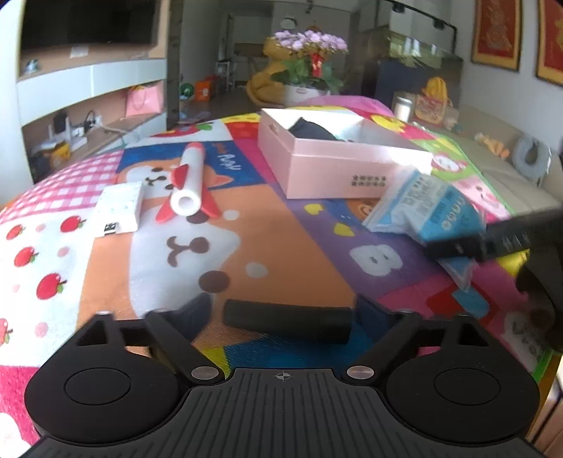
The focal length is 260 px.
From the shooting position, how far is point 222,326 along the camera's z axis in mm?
150

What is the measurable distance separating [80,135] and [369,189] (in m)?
1.78

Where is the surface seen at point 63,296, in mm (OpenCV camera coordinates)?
(-163, 47, 142)

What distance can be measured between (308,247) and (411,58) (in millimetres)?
2765

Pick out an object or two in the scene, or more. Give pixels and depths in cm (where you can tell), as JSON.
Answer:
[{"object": "potted purple orchid", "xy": [310, 67], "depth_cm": 116.3}, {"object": "black cylinder", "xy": [287, 321], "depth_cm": 13.4}, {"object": "white-and-red toy rocket", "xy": [188, 186], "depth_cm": 23.0}, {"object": "beige sofa", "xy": [507, 173]}, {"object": "white adapter block", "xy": [119, 208], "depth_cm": 21.2}]

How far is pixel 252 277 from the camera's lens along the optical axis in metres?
0.19

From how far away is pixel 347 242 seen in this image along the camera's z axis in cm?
23.0

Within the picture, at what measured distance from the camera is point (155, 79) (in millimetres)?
1749

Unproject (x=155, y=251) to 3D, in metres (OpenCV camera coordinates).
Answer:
(-0.103, 0.015, 0.197)

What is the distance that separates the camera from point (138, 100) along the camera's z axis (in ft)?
5.73

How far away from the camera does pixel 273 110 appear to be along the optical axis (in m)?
0.39

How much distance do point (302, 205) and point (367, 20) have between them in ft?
16.46

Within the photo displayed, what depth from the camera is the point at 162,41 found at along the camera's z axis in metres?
1.69

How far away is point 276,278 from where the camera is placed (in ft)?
0.62

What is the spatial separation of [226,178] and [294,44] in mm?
1147

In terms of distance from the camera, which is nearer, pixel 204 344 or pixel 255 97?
pixel 204 344

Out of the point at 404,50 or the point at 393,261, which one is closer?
the point at 393,261

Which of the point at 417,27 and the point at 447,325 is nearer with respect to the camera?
the point at 447,325
